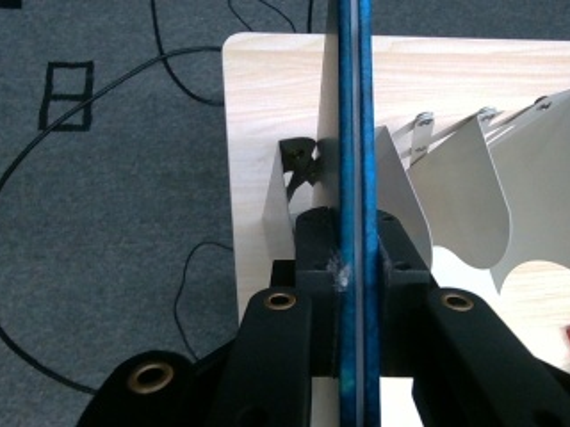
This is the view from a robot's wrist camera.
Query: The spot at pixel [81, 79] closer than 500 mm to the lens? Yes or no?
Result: No.
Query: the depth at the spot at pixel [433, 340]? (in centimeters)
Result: 6.6 cm.
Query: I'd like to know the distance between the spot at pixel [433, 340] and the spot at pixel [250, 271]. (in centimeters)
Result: 29.7 cm.
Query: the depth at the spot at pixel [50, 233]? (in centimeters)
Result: 97.9 cm.
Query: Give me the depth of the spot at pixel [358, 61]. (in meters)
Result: 0.096 m.
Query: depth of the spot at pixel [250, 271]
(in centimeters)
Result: 35.5 cm.
